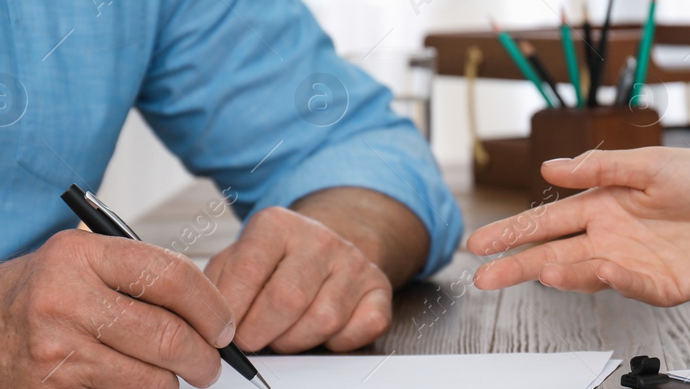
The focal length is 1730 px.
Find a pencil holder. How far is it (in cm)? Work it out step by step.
Location: (586, 137)
Opposite edges: (530, 156), (659, 112)
Span in the image = sqrt((659 - 530)^2 + (156 - 112)^2) = 136 px
Physical span: about 9.5 cm
Distance from the camera = focal length * physical span / span in the image = 1730 * 9.5 / 136 = 120.8 cm
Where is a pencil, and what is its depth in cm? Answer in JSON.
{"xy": [603, 40], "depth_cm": 129.1}
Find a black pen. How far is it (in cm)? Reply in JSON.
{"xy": [122, 230], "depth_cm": 85.4}
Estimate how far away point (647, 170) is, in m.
0.877
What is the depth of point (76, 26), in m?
1.082
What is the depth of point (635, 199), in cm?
89.5
